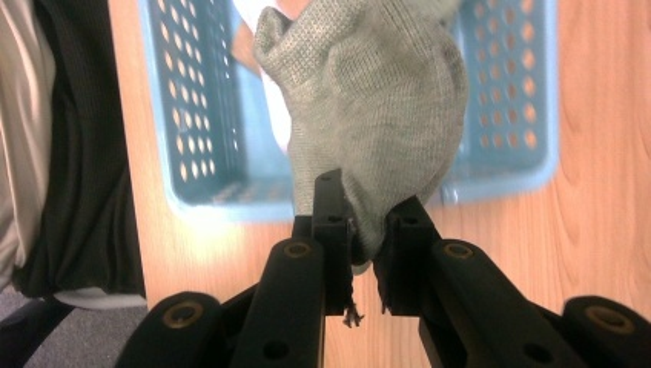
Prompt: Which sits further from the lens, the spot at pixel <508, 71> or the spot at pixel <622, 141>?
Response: The spot at pixel <622, 141> is further.

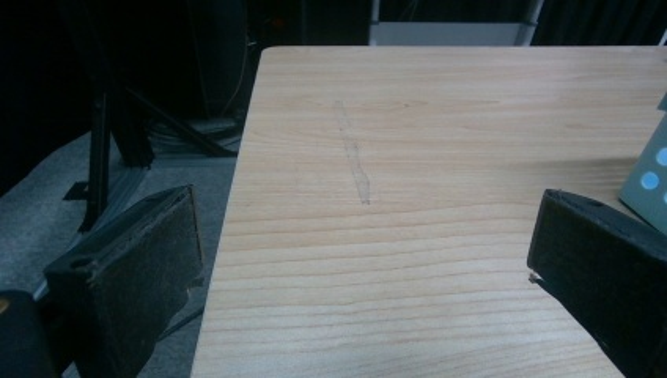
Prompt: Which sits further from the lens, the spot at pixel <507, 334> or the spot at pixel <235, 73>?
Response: The spot at pixel <235, 73> is further.

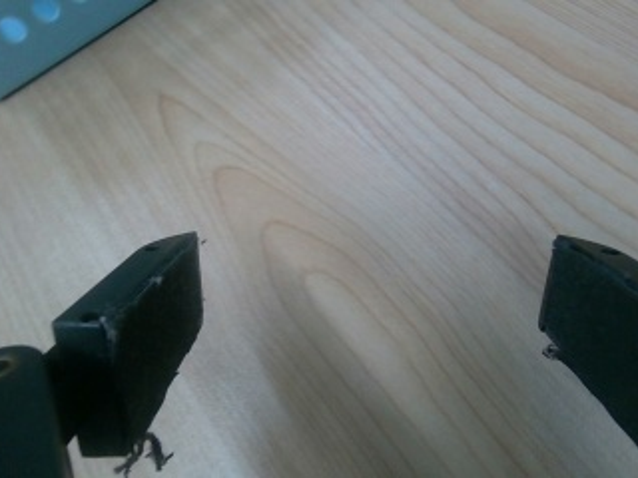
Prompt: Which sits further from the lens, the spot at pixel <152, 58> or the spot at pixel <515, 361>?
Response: The spot at pixel <152, 58> is further.

